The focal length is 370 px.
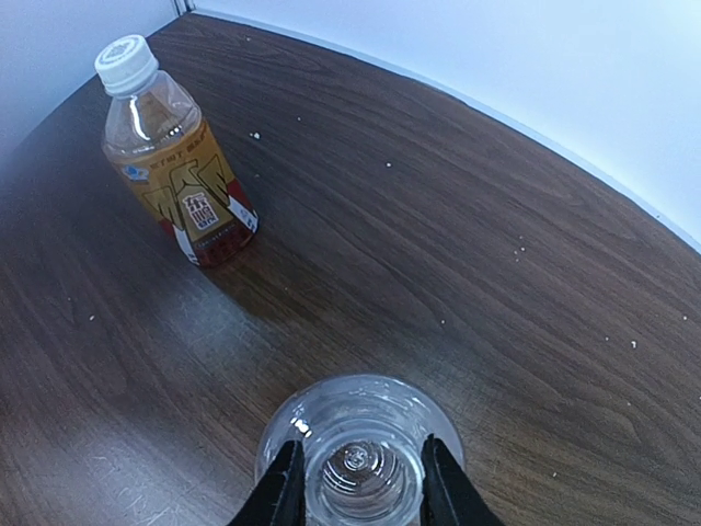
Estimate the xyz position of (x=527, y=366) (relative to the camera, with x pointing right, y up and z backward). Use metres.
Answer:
(0.130, -0.080, -0.255)

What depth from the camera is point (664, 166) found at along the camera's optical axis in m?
0.296

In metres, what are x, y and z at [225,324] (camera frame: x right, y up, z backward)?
(-0.099, -0.049, -0.269)

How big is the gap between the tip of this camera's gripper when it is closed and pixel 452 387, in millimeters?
175

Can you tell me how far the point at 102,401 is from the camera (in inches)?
9.27

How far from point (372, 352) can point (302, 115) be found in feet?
0.833

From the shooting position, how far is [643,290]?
0.924 feet

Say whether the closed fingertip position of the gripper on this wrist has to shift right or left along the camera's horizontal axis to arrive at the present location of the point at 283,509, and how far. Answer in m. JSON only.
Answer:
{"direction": "left", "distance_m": 0.017}

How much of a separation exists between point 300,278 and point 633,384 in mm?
297

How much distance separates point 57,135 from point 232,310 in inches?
15.48

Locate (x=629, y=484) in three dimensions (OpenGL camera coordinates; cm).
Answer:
(22.1, -18.1, -20.5)

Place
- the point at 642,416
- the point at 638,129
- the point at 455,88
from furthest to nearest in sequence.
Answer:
the point at 455,88
the point at 638,129
the point at 642,416

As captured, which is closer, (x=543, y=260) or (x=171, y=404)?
(x=171, y=404)

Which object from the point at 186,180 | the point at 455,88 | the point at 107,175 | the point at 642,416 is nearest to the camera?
the point at 186,180

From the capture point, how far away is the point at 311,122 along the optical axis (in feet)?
1.200

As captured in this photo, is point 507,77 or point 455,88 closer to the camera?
point 507,77

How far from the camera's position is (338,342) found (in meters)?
0.264

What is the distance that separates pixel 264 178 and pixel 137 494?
0.955ft

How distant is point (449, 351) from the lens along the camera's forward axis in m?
0.261

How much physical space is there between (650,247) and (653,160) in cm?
9.5

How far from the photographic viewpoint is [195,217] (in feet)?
0.767

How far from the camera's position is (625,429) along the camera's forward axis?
22.7 cm

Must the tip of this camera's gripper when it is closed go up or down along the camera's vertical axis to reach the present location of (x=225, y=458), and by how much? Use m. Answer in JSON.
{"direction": "down", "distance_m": 0.084}

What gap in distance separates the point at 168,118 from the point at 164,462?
0.231m

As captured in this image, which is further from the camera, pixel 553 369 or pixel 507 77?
pixel 507 77

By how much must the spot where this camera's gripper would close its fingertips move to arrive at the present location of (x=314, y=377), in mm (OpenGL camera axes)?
(-30, -28, -160)

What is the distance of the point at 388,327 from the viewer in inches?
10.62
